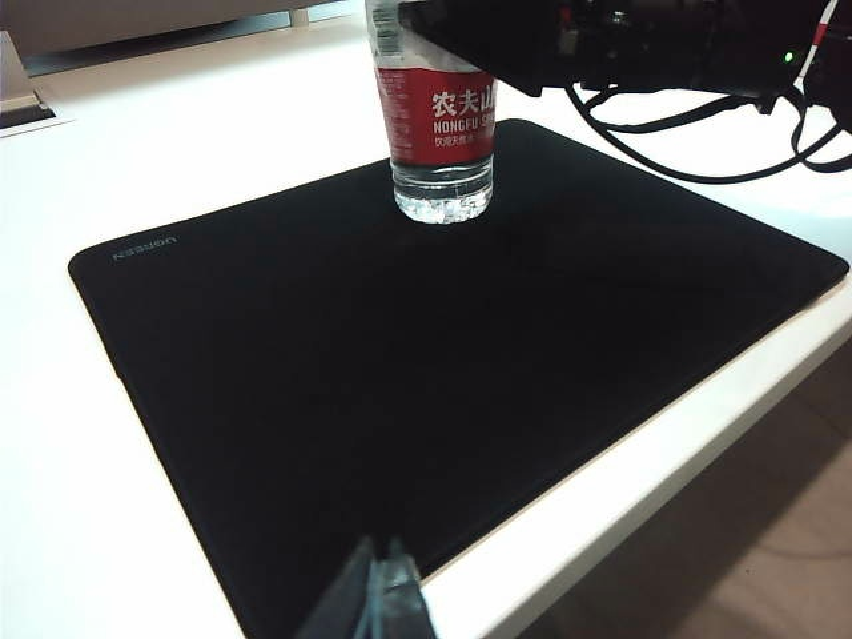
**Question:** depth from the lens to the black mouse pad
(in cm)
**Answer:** Close to 27.5cm.

